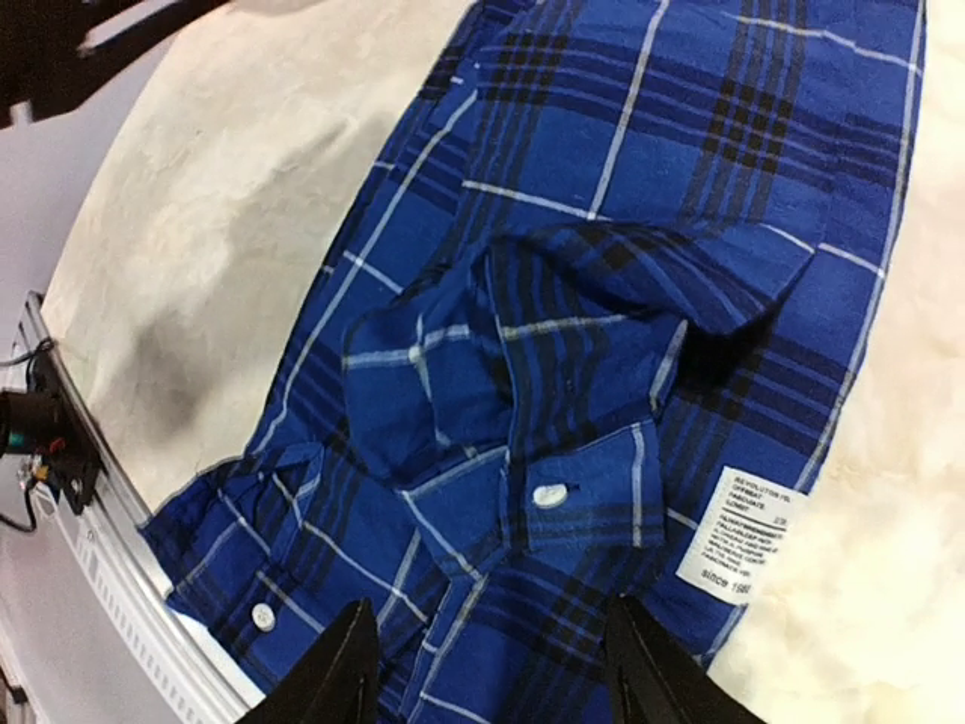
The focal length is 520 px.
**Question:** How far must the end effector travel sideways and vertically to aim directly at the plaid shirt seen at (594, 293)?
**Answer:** Right by 30 mm, up by 45 mm.

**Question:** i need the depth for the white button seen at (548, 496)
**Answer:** 184 mm.

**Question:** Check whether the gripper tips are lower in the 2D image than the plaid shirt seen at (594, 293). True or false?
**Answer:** True.

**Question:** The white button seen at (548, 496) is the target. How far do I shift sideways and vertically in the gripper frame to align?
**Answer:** Right by 22 mm, down by 35 mm.

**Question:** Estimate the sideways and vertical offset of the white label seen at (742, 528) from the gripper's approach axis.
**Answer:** Right by 96 mm, down by 42 mm.

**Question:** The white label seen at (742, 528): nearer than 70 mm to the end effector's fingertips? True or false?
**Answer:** False.

